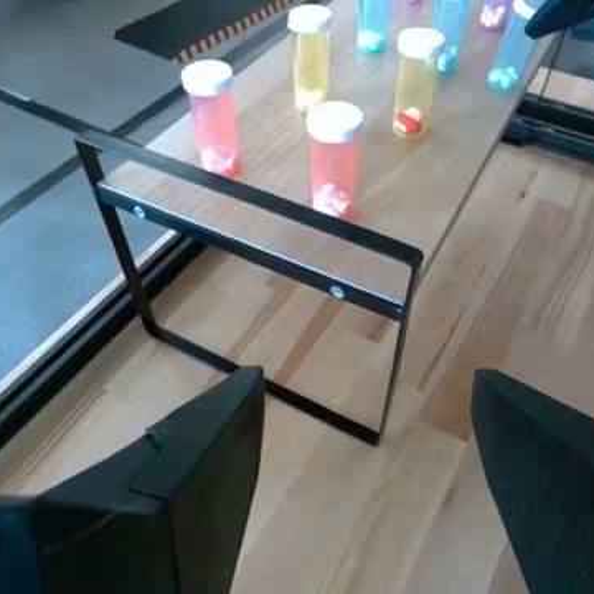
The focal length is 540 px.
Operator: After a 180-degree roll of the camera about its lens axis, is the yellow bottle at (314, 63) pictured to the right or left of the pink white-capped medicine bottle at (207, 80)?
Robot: left
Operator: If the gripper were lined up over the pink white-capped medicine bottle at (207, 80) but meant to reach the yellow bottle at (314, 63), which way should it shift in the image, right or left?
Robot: right
